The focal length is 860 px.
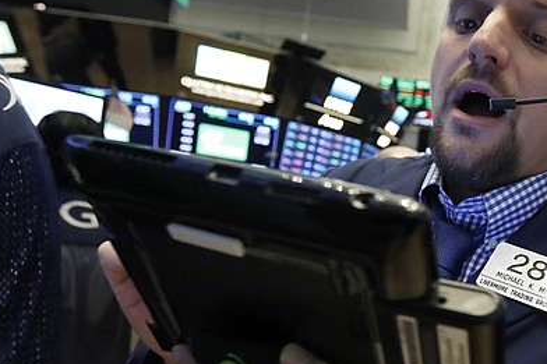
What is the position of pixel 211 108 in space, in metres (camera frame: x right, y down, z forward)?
(-0.44, -0.54, 6.43)

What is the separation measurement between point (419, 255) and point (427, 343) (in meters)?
0.09

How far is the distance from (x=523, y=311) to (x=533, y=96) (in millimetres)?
349

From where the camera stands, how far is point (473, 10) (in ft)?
4.27

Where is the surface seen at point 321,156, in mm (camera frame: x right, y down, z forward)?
(386, -198, 6832)

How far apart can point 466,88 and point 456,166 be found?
0.39ft

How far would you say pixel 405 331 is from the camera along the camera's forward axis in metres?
0.65

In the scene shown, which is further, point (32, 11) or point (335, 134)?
point (335, 134)

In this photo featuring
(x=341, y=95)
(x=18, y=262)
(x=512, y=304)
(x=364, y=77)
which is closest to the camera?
(x=512, y=304)

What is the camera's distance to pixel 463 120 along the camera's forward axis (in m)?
1.26

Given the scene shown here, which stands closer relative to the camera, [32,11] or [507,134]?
[507,134]

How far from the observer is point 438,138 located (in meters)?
1.30

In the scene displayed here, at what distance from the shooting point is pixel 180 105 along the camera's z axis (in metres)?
6.34

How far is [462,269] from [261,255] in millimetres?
647

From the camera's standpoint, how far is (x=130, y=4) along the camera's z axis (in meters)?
6.47

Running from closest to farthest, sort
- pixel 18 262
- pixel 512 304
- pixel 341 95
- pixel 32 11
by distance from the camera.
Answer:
pixel 512 304
pixel 18 262
pixel 32 11
pixel 341 95

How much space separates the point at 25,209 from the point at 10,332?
0.65 feet

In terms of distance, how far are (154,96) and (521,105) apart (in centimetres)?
527

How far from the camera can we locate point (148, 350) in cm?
116

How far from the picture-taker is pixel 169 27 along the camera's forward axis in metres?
6.17

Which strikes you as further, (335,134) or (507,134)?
(335,134)

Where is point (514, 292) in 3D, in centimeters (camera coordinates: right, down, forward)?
(32, 15, 110)

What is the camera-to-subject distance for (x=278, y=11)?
13.1 m
